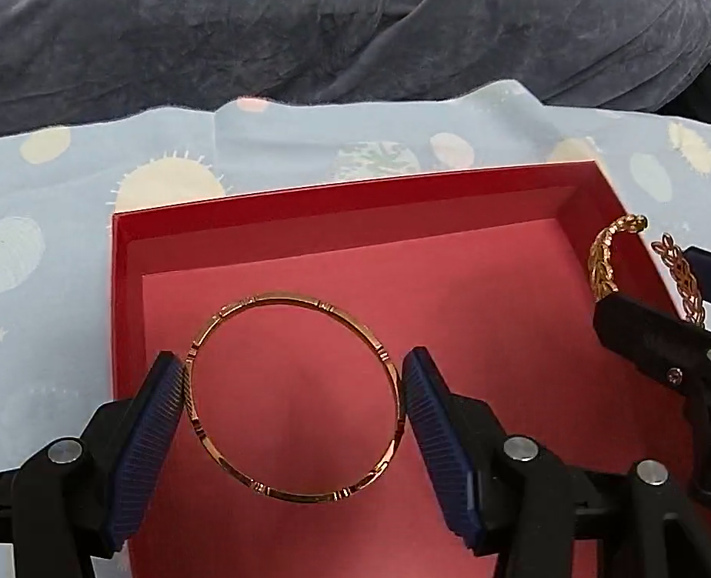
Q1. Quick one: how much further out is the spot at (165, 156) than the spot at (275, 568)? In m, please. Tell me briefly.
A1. Around 0.083 m deeper.

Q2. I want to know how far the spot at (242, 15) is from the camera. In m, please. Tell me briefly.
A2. Depth: 0.564 m.

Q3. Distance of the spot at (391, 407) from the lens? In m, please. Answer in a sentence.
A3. It's roughly 0.204 m from the lens.

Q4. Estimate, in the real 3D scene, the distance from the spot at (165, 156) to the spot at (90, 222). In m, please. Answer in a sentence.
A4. I get 0.058 m.

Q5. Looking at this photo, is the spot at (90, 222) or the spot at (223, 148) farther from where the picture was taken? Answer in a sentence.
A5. It would be the spot at (223, 148).

